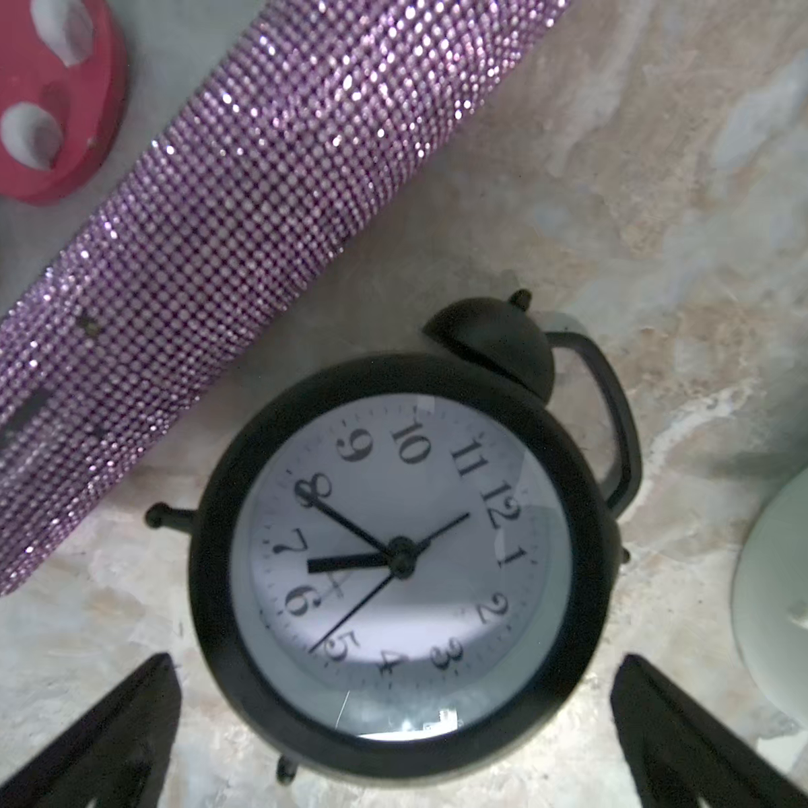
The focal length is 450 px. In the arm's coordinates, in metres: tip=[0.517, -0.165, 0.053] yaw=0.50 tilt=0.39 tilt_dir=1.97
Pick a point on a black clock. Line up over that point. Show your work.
Black clock: pixel (401, 551)
Going straight down, the gripper lands at: (395, 656)
Offset right in the image ≈ 0.002 m
Offset up in the image ≈ 0.022 m
Image right, in the arm's axes = (cos(yaw), sin(yaw)) = (cos(0.50), sin(0.50)) = (0.878, 0.479)
Image up, in the arm's axes = (-sin(yaw), cos(yaw)) = (-0.479, 0.878)
Move = offset right * image right + offset up * image up = 0.002 * (0.878, 0.479) + 0.022 * (-0.479, 0.878) = (-0.009, 0.020) m
Goal = tip + move = (0.517, -0.165) + (-0.009, 0.020) = (0.508, -0.145) m
Distance to move = sqrt((-0.009)^2 + 0.020^2) = 0.022 m
Lined up to begin with (within 0.02 m)? 0.022 >= 0.02, so no
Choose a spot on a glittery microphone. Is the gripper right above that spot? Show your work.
Glittery microphone: pixel (190, 280)
Going straight down, the gripper lands at: (395, 656)
Offset right in the image ≈ -0.042 m
Offset up in the image ≈ 0.076 m
Image right, in the arm's axes = (cos(yaw), sin(yaw)) = (cos(0.50), sin(0.50)) = (0.878, 0.479)
Image up, in the arm's axes = (-sin(yaw), cos(yaw)) = (-0.479, 0.878)
Move = offset right * image right + offset up * image up = -0.042 * (0.878, 0.479) + 0.076 * (-0.479, 0.878) = (-0.073, 0.047) m
Goal = tip + move = (0.517, -0.165) + (-0.073, 0.047) = (0.444, -0.118) m
Distance to move = sqrt((-0.073)^2 + 0.047^2) = 0.087 m
Lined up (within 0.02 m)? 0.087 >= 0.02, so no
